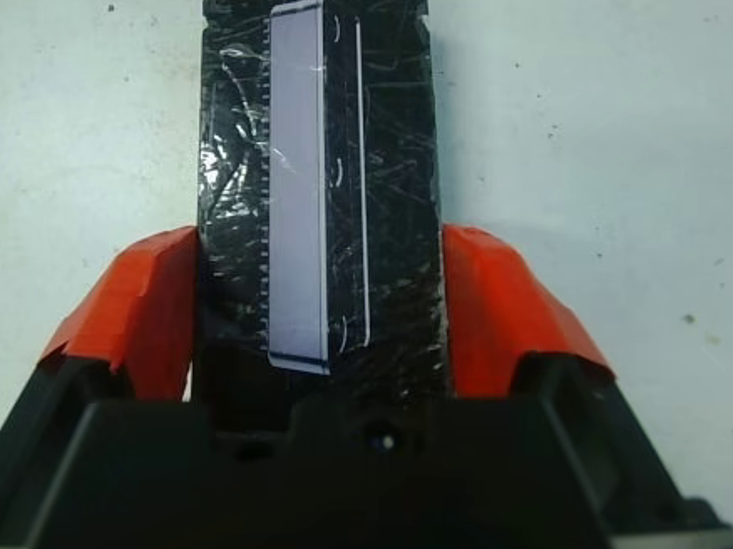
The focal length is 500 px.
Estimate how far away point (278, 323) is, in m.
0.114
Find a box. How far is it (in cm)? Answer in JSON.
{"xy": [318, 201], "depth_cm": 11.8}
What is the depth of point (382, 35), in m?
0.125
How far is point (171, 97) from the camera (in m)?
0.159
